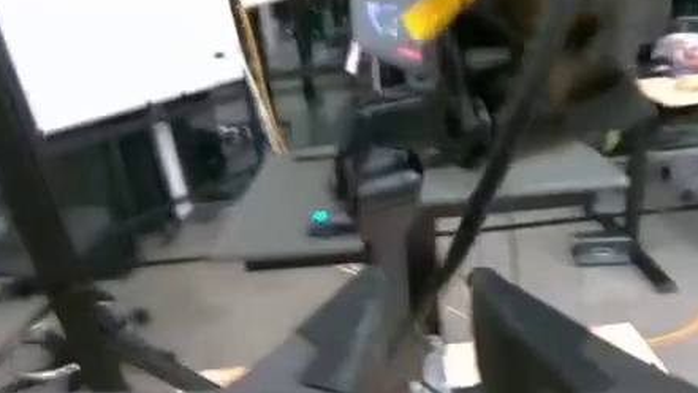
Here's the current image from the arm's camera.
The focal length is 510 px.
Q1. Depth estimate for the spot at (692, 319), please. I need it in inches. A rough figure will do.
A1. 76in.

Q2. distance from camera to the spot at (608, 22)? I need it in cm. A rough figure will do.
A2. 19cm.

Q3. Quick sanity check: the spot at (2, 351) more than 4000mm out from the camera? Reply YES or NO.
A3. NO.

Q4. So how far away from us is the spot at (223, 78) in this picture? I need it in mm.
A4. 3043mm.

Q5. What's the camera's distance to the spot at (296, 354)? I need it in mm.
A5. 68mm.

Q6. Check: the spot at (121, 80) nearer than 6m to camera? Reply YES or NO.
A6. YES.

